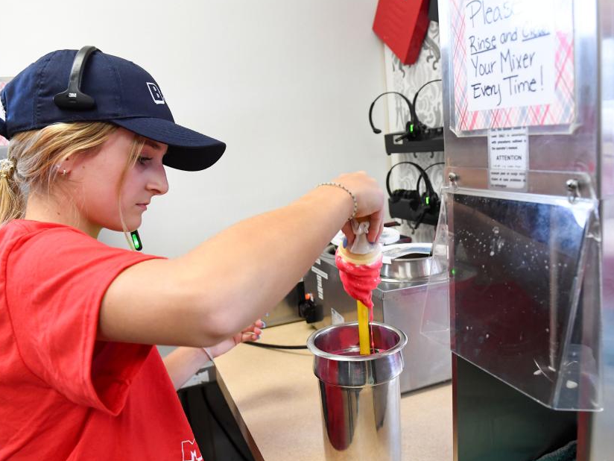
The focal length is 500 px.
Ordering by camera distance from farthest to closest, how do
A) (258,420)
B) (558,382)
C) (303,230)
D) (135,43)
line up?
(135,43), (258,420), (303,230), (558,382)

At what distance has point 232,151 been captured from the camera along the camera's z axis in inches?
67.4

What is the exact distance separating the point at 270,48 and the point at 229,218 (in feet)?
1.99

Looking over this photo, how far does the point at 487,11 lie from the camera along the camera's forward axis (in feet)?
1.81

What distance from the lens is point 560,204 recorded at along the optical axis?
19.0 inches

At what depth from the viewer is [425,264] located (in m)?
1.13

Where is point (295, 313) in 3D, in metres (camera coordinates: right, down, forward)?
(-0.04, 0.28, 1.67)

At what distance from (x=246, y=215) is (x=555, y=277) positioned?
1.34m

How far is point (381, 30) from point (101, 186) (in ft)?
4.55

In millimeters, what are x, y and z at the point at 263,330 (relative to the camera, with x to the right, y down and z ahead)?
(-142, 327, 1631)

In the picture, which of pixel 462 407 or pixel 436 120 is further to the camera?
pixel 436 120

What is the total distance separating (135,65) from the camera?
75 cm

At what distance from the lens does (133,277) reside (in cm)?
53

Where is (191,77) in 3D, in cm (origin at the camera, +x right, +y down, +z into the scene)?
(-38, -50, 165)

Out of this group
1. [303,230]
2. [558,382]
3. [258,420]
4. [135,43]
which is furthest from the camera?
[135,43]

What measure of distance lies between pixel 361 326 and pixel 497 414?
260 millimetres

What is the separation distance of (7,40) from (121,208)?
1.10m

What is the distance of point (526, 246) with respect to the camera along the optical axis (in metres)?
0.53

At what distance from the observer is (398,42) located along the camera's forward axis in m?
1.70

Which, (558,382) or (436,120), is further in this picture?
(436,120)

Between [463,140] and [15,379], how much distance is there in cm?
63

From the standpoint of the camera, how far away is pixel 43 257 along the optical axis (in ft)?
1.88

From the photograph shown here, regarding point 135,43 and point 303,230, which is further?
point 135,43
